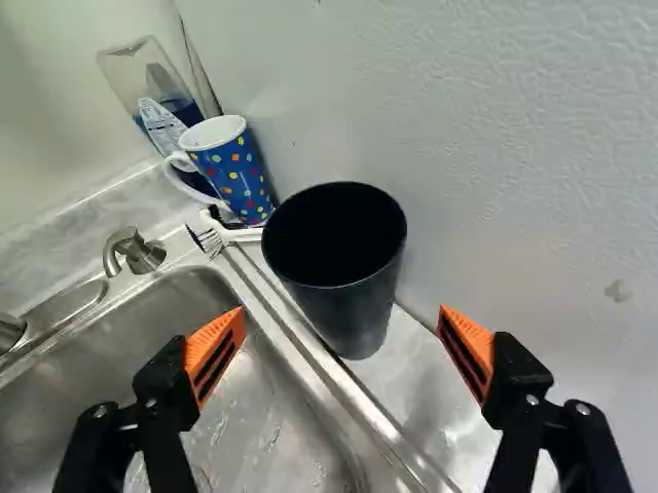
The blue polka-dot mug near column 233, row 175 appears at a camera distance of 333 millimeters.
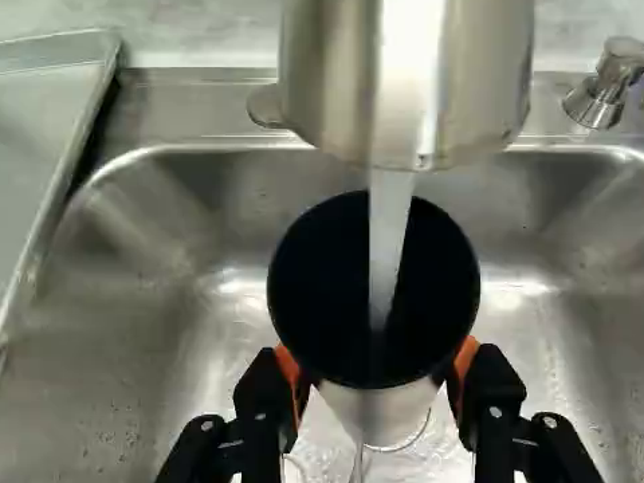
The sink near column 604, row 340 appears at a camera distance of 312 millimeters.
